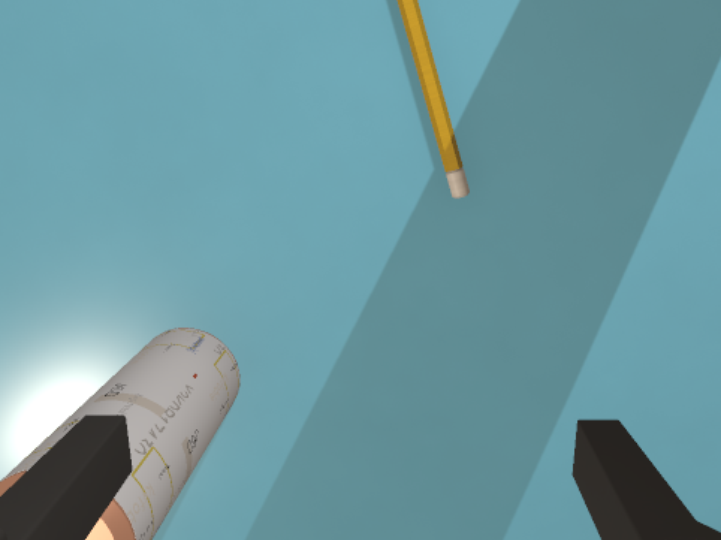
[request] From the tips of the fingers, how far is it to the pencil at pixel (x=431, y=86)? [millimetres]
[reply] Approximately 186 millimetres
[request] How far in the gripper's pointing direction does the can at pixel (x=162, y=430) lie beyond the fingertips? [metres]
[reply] Approximately 0.090 metres
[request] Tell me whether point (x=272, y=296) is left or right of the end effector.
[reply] Left
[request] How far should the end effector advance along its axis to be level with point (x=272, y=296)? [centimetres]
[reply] Approximately 17.8 centimetres
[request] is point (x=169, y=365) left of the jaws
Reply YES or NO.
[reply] YES
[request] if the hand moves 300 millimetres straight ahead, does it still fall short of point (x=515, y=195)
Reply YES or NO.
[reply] NO
